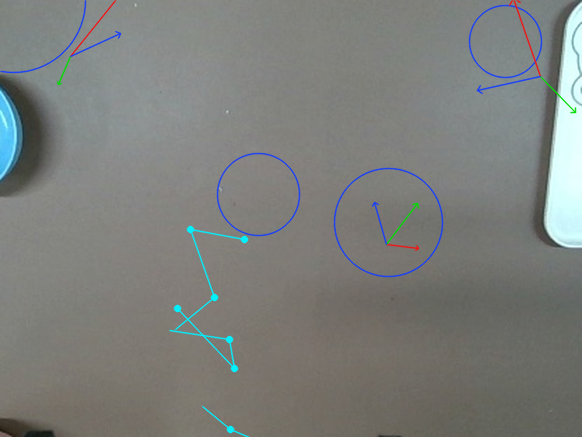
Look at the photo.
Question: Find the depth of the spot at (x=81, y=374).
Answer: Estimated at 64 centimetres.

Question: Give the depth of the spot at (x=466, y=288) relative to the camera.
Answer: That's 65 centimetres.

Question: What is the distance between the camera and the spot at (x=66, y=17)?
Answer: 59 centimetres or so.

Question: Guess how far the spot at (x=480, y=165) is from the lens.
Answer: The depth is 63 centimetres.

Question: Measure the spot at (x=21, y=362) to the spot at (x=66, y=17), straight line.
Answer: 41 centimetres

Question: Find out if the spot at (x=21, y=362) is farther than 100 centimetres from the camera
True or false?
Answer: false

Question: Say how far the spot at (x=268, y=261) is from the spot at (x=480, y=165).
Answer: Approximately 26 centimetres.

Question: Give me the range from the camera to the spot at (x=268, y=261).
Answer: I'd estimate 64 centimetres.

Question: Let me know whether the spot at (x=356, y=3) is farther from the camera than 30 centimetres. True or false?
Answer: true

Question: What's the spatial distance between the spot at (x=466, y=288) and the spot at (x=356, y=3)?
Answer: My estimate is 34 centimetres.

